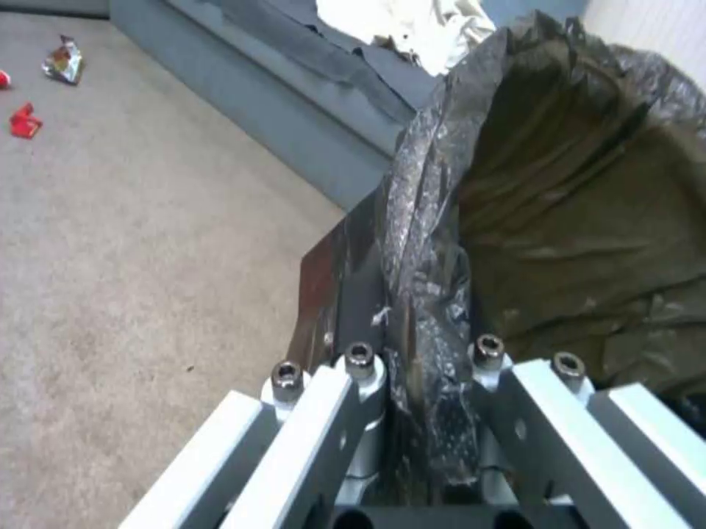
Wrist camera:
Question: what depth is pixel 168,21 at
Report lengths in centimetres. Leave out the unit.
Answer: 118.7

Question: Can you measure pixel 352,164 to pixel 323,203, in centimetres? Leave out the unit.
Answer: 12.1

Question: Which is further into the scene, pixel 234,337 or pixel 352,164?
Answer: pixel 352,164

